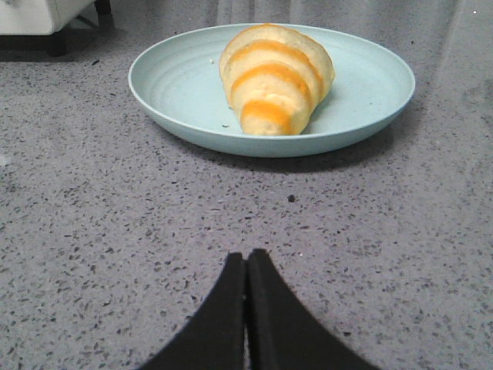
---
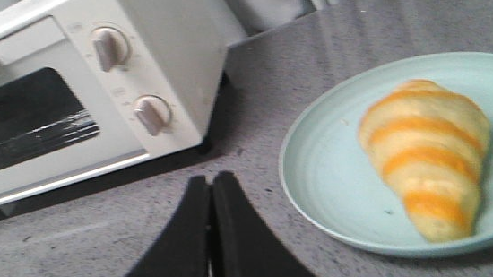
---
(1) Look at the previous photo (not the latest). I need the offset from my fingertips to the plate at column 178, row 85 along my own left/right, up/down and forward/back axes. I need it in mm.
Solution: left 54 millimeters, then up 33 millimeters, then forward 210 millimeters
